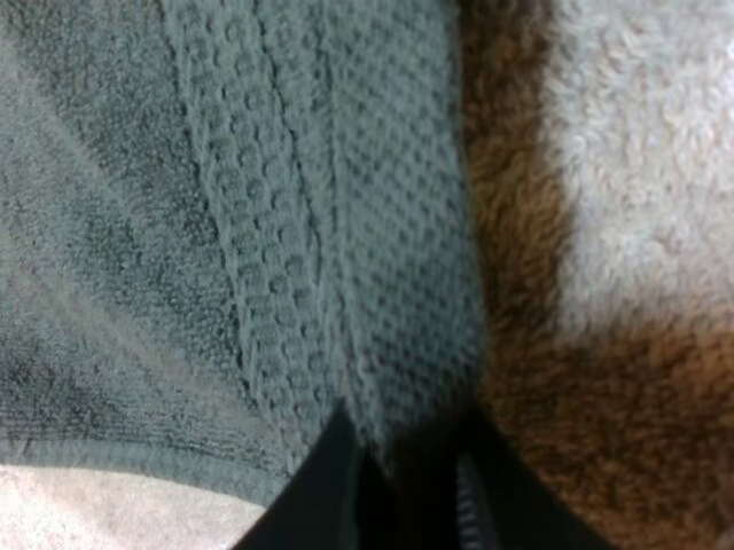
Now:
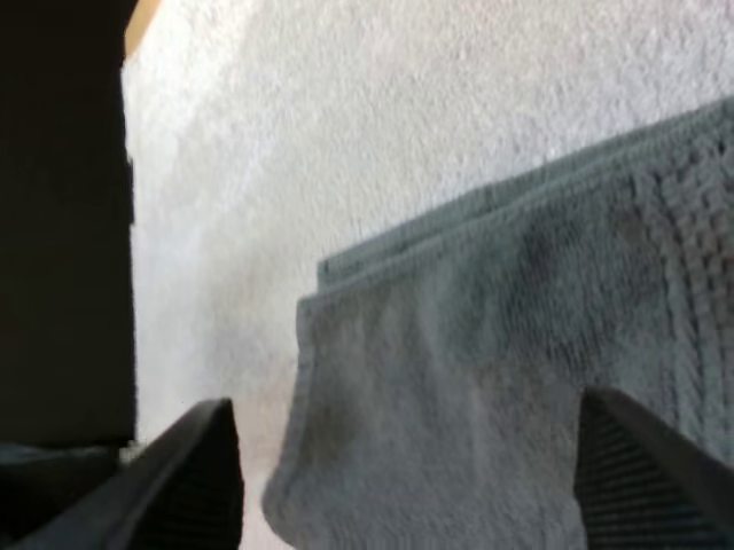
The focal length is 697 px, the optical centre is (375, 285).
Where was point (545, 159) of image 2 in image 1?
out of view
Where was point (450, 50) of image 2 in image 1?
out of view
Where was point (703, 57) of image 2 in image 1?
out of view
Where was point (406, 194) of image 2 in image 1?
out of view
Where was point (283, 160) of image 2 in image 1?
out of view
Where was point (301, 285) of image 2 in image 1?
out of view
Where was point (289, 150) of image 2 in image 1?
out of view
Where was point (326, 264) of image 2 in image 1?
out of view
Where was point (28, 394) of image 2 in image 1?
out of view
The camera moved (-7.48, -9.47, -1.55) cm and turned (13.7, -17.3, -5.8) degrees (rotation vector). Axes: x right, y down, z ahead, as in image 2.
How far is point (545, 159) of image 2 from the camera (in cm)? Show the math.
Same point in image 1: out of view, so can't triangulate
Estimated depth ≈ 25.6 cm
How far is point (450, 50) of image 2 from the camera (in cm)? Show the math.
Same point in image 1: out of view, so can't triangulate
Estimated depth ≈ 30.0 cm
